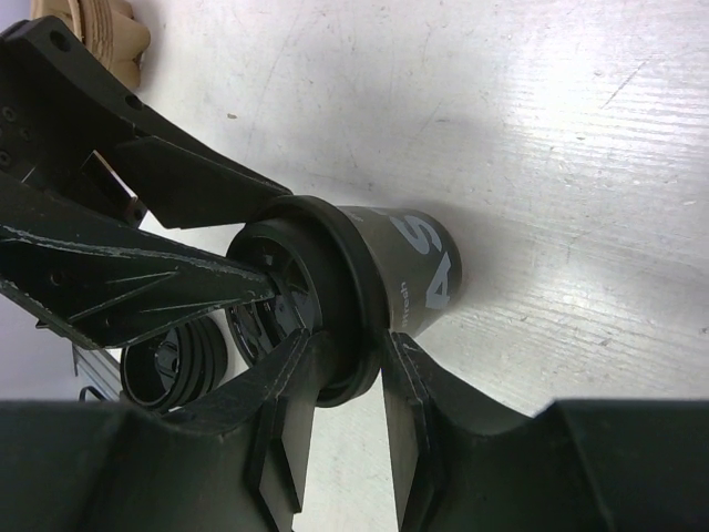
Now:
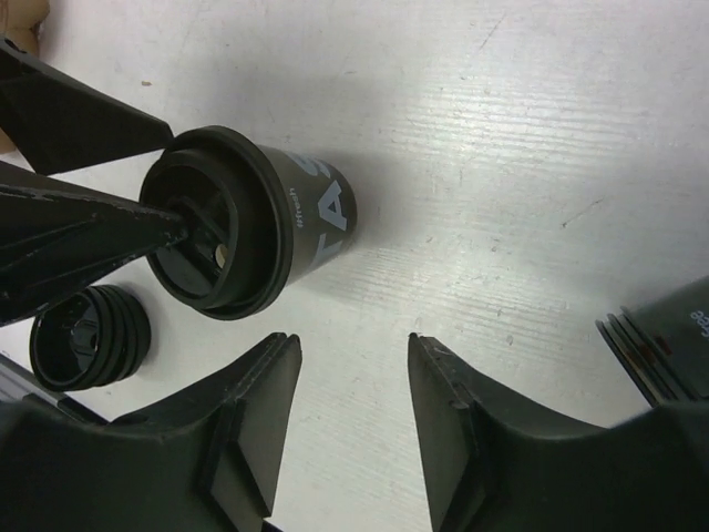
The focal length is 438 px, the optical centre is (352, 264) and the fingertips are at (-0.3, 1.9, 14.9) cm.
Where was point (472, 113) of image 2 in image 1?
[588, 180]
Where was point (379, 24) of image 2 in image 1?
[479, 68]
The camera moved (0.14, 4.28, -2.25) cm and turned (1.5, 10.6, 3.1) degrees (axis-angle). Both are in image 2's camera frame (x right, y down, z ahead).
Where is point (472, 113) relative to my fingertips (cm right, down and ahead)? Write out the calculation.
In image 1: (588, 180)
Lens distortion: small
With the camera's turn undone = (588, 180) rotated by (-1.5, -10.6, -3.1) degrees = (487, 188)
Disparity in y = 188 - 113 = 75 px
Pixels from centre = 188 - 264 = -76 px
Depth = (focal length * move down - pixels from centre * move ahead) / disparity = (438 * 4.28 - (-76) * (-2.25)) / 75 = (1874.64 - 171) / 75 = 1703.64 / 75 = 22.7 cm
Right of the camera = (x - centre x) * depth / focal length = (472 - 352) * 22.7 / 438 = 6.2 cm
Down from the camera = (y - centre y) * depth / focal length = (113 - 264) * 22.7 / 438 = -7.8 cm
From the fingertips = (right, down, depth) - fingertips = (6.2, -7.8, 22.7) - (-0.3, 1.9, 14.9) = (6.5, -9.7, 7.8) cm
If I closed now, would that point be between the fingertips? no
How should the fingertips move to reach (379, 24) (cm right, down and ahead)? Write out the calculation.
In image 1: (479, 68)
Lens distortion: small
With the camera's turn undone = (479, 68) rotated by (-1.5, -10.6, -3.1) degrees = (384, 84)
Disparity in y = 84 - 24 = 60 px
Pixels from centre = 84 - 264 = -180 px
Depth = (focal length * move down - pixels from centre * move ahead) / disparity = (438 * 4.28 - (-180) * (-2.25)) / 60 = (1874.64 - 405) / 60 = 1469.64 / 60 = 24.5 cm
Right of the camera = (x - centre x) * depth / focal length = (379 - 352) * 24.5 / 438 = 1.5 cm
Down from the camera = (y - centre y) * depth / focal length = (24 - 264) * 24.5 / 438 = -13.4 cm
From the fingertips = (right, down, depth) - fingertips = (1.5, -13.4, 24.5) - (-0.3, 1.9, 14.9) = (1.8, -15.3, 9.6) cm
If I closed now, would that point be between the fingertips? no
